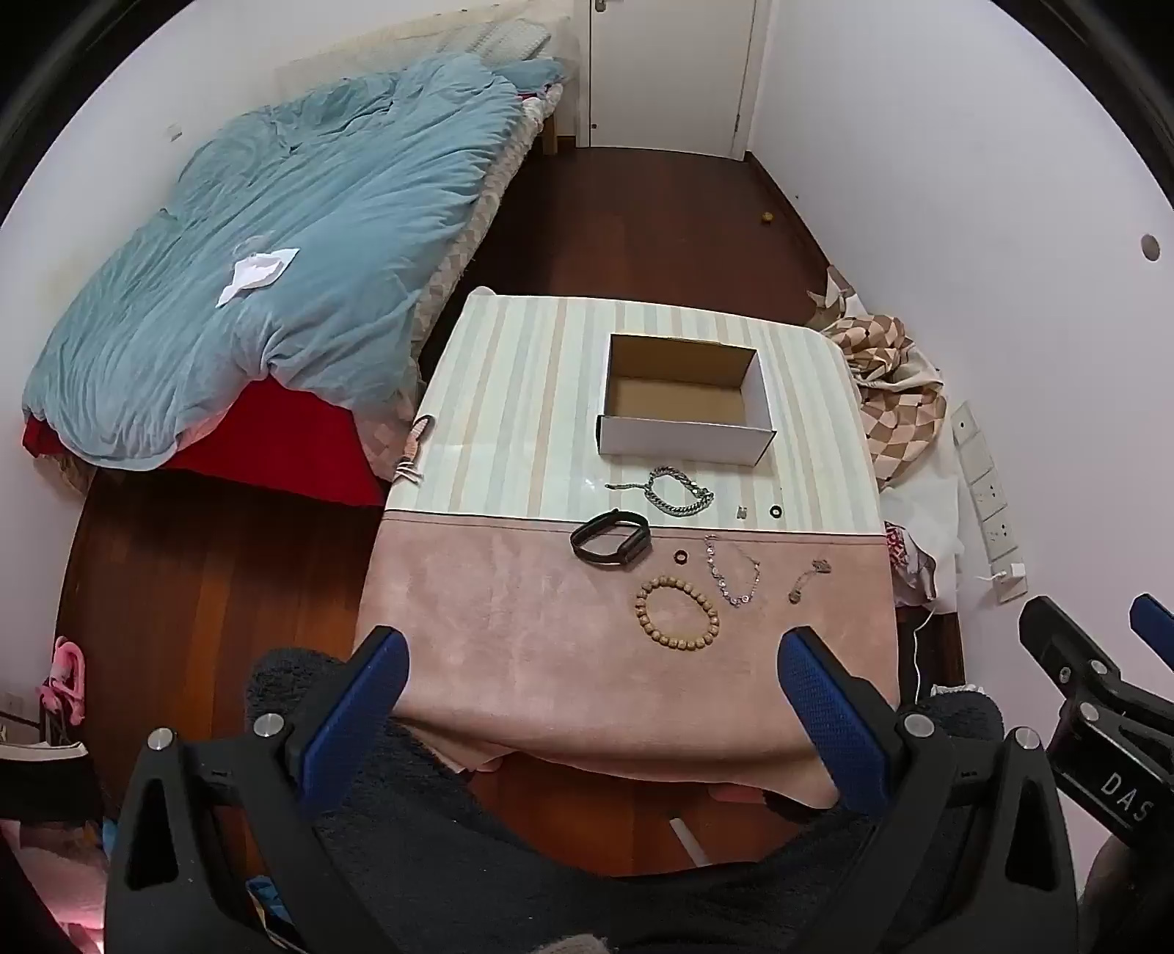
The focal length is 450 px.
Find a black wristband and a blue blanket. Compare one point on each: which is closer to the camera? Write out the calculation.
Black wristband: pixel (629, 551), depth ≈ 41.5 cm
Blue blanket: pixel (365, 173), depth ≈ 63.3 cm
Compare the depths: 41.5 < 63.3
Closer to the camera: black wristband
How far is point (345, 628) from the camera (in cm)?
81.6
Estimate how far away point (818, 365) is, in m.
0.566
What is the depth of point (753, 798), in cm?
63.8
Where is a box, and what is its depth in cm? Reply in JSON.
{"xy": [679, 398], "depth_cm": 52.9}
